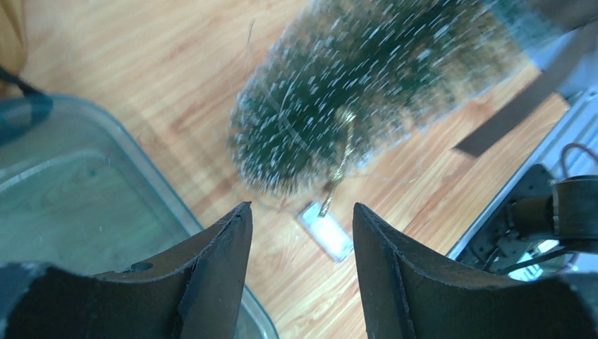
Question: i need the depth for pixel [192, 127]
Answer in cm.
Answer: 38 cm

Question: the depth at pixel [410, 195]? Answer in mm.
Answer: 431 mm

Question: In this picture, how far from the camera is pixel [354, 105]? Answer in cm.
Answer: 18 cm

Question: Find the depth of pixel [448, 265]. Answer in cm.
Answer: 8 cm

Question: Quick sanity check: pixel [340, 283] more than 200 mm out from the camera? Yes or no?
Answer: yes

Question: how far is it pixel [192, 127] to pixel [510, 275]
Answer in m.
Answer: 0.49 m

